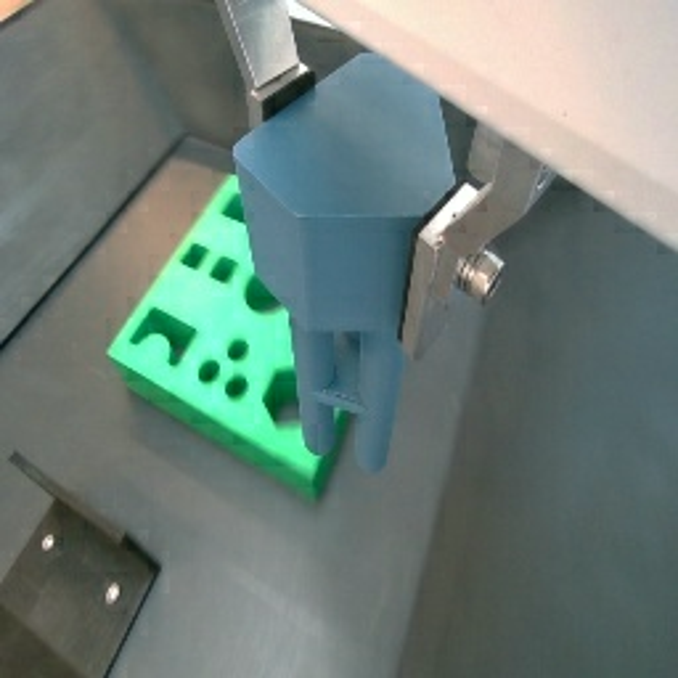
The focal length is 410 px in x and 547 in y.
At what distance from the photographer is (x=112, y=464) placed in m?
0.408

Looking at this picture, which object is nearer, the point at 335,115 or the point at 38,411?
the point at 335,115

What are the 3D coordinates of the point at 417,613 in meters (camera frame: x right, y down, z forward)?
(0.069, 0.166, 0.331)

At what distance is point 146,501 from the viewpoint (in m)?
0.390

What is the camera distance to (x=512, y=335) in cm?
42.2

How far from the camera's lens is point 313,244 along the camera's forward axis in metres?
0.130

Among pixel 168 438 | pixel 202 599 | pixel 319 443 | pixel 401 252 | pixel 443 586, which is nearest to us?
pixel 401 252

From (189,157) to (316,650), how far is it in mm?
533

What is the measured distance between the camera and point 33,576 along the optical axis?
1.166 feet

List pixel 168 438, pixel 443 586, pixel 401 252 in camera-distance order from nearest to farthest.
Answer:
pixel 401 252, pixel 443 586, pixel 168 438

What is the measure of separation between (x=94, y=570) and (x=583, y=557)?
1.252 ft

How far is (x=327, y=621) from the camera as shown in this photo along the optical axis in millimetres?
341

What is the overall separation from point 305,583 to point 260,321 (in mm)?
190

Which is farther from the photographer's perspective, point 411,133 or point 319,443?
point 319,443

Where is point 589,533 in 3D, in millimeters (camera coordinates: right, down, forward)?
(166, 94, 264)

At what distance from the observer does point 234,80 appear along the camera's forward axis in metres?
0.570

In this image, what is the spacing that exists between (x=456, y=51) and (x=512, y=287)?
0.429m

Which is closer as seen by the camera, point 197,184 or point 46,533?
point 46,533

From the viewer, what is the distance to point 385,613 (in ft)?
1.124

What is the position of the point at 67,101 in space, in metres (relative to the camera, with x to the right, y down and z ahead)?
(-0.355, -0.239, 0.550)

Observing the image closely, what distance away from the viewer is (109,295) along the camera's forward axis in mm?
507

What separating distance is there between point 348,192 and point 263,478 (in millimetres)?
312

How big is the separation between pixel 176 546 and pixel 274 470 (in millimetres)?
101
